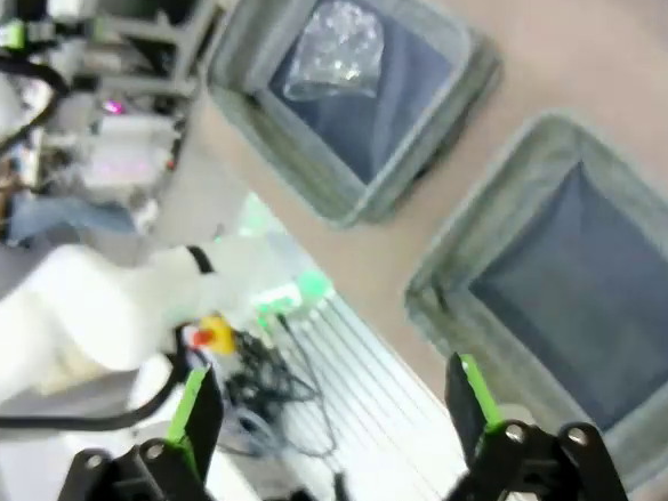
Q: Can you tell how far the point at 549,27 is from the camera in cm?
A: About 30.7 cm.
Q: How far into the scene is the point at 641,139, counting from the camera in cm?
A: Looks like 27.7 cm.
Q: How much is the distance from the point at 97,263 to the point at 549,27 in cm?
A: Best guess: 58.0 cm.
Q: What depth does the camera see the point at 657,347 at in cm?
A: Around 27.8 cm.
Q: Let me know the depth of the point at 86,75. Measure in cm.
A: Roughly 153.9 cm.
